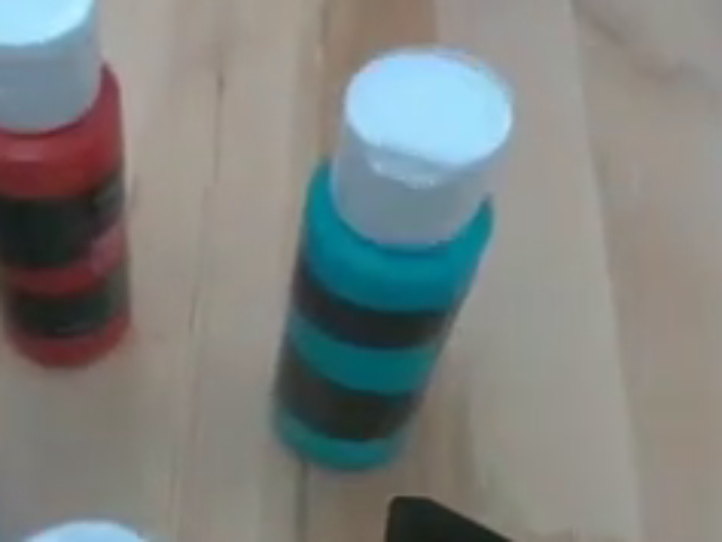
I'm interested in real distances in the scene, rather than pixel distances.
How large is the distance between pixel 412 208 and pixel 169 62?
0.556ft

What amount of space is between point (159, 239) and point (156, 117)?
0.048 meters

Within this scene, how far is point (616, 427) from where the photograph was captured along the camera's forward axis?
0.838ft

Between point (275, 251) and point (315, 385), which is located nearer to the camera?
point (315, 385)

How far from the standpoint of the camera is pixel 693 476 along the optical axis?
25.0cm

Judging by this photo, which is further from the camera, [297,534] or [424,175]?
[297,534]

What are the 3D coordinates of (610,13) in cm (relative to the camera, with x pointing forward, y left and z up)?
(35.5, -7.8, 8.2)

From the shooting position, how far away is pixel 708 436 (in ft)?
0.845

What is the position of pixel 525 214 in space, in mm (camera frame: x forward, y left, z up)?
(294, -44, 15)

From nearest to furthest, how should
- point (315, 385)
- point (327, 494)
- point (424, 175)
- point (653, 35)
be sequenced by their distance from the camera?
1. point (424, 175)
2. point (315, 385)
3. point (327, 494)
4. point (653, 35)

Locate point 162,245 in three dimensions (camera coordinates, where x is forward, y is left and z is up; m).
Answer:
(0.269, 0.054, 0.007)

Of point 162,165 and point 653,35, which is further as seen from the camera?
point 653,35

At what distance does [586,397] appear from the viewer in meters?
0.259

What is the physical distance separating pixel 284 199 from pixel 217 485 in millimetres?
92

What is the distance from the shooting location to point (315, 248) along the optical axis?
18.5 cm

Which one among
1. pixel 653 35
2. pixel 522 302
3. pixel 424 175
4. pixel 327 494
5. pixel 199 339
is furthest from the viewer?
pixel 653 35

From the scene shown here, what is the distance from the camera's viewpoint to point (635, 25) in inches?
13.84

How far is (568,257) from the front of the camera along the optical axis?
28.7 centimetres

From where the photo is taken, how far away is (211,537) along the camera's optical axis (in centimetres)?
21.9

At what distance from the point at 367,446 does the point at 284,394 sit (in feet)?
0.072

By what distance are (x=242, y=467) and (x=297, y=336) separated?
4.4 cm

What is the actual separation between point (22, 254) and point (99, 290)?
23 millimetres

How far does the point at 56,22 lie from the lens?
0.170m
